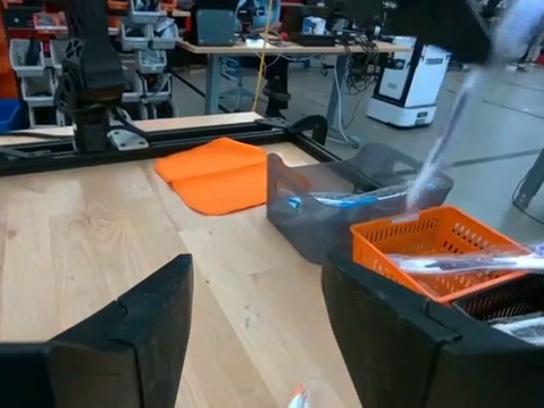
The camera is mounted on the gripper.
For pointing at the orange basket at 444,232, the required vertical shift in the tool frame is down.
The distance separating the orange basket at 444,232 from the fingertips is 40.5 centimetres.
